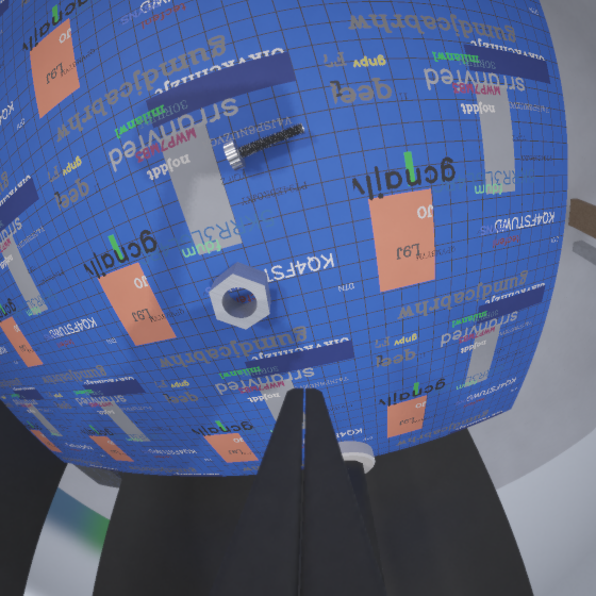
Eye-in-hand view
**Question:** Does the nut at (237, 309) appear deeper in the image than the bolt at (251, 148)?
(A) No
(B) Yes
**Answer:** B

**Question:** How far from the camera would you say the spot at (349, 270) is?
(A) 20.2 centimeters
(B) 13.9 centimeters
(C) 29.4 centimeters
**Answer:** A

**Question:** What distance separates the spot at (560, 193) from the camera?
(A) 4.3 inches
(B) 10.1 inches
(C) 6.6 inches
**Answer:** C

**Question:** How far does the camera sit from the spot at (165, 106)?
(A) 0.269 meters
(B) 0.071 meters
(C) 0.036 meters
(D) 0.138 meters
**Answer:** D

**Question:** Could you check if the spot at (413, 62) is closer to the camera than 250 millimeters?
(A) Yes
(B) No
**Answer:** A

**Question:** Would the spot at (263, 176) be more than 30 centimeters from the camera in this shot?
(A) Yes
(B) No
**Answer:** B

